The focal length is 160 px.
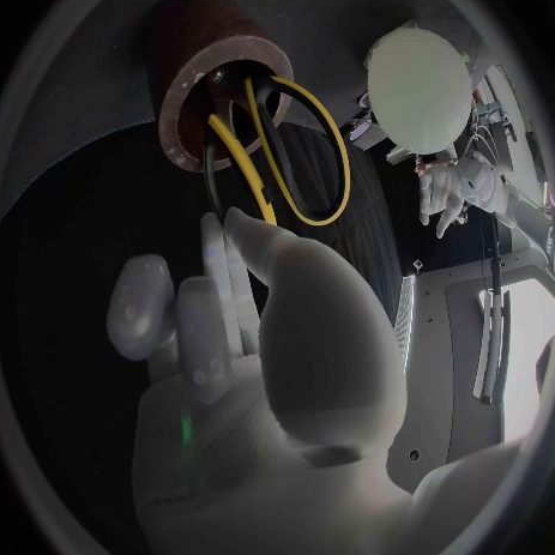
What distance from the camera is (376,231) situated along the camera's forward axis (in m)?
1.641

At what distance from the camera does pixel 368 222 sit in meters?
1.452

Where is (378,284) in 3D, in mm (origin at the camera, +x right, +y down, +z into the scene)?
(1018, 60, 1467)

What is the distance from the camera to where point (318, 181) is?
0.874 metres

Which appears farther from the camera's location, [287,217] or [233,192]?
[287,217]

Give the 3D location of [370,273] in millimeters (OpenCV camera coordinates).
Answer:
(848, -24, 1339)

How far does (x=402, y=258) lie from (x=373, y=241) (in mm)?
1681

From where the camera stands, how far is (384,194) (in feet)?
7.484

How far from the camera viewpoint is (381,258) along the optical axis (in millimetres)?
1659

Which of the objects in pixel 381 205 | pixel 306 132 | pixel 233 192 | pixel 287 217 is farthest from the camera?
pixel 381 205

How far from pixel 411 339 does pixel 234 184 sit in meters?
2.238

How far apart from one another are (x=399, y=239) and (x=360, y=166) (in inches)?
61.70

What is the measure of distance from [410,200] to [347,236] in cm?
208.6

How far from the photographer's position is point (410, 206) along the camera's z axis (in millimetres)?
2053

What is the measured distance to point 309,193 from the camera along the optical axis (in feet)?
2.615

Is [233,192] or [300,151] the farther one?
[300,151]

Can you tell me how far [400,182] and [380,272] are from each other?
1.530 metres

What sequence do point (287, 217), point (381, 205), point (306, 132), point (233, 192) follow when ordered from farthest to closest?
point (381, 205)
point (306, 132)
point (287, 217)
point (233, 192)

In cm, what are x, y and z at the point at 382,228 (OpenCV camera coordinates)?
(140.6, -51.8, 187.0)

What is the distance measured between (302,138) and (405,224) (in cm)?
249.3

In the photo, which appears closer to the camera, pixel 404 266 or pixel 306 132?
pixel 306 132

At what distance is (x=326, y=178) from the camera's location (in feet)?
3.125

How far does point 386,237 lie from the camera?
1.955 metres
